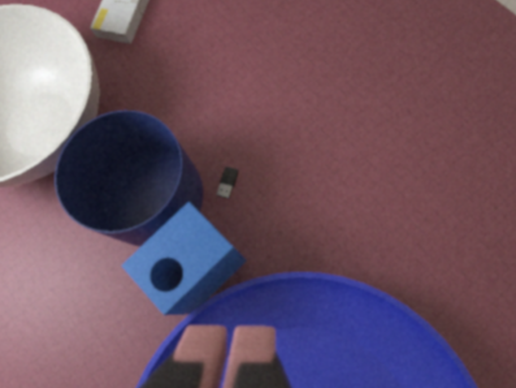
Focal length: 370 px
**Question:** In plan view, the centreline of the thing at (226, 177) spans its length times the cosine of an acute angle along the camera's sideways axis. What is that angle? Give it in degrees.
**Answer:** 73

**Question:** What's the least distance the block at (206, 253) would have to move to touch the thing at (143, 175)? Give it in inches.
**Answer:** 0.4

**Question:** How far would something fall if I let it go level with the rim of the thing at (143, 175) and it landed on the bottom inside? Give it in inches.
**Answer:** 2.8

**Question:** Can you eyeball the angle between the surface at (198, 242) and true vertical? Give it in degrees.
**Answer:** 90

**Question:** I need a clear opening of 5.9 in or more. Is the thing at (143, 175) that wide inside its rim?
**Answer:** Nope.

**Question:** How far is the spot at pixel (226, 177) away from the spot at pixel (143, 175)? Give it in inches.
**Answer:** 3.3

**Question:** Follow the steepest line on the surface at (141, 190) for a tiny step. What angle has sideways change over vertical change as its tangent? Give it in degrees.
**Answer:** 90

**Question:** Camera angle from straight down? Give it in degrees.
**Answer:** 19

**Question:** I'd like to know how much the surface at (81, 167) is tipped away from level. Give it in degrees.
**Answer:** 90

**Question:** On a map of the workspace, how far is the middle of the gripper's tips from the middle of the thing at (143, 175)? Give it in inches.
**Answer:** 6.6

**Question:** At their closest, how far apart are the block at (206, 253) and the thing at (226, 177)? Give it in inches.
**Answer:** 1.1

